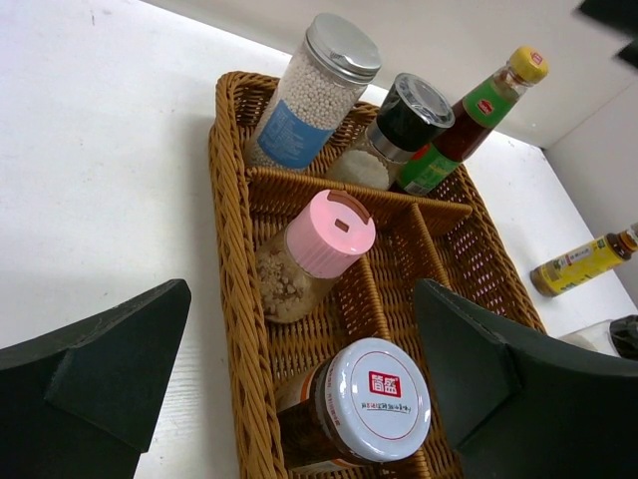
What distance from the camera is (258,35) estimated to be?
1.707ft

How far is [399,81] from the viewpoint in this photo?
0.32 m

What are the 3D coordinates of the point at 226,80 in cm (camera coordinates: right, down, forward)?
(-7.6, -14.7, 34.5)

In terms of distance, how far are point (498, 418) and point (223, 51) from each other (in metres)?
0.49

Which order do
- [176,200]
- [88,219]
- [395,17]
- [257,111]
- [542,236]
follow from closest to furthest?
[88,219] → [176,200] → [257,111] → [395,17] → [542,236]

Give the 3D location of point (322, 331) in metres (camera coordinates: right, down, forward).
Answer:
(0.009, 0.071, 0.318)

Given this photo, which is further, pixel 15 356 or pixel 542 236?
pixel 542 236

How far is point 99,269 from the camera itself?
0.27 m

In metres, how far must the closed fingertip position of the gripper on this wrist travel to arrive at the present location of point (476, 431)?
0.08

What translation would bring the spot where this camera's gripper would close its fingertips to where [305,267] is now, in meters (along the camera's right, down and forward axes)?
(0.001, -0.002, 0.094)

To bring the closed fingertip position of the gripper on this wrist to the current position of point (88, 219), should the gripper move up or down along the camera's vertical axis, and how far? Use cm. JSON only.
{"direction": "up", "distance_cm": 3.6}

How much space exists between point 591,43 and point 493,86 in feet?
1.48

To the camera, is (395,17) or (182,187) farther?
(395,17)

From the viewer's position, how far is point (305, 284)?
257 mm

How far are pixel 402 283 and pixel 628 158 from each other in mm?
626

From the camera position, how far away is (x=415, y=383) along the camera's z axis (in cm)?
21.7

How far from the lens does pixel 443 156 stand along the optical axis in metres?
0.40

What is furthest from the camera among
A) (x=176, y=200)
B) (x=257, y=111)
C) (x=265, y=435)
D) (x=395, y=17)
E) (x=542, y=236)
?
(x=542, y=236)

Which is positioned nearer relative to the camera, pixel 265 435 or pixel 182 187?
pixel 265 435

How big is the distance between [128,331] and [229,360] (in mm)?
181

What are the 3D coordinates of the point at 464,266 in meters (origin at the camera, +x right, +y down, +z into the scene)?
(0.171, 0.025, 0.435)

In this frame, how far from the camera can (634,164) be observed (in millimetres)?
703

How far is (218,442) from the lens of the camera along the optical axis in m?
0.25

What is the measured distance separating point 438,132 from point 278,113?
0.436ft

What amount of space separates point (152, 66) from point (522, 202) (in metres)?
0.57

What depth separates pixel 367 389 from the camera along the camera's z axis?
0.20 meters

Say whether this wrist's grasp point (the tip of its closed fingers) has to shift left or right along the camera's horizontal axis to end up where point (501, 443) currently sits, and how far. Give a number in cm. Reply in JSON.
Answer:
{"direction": "right", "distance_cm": 4.4}
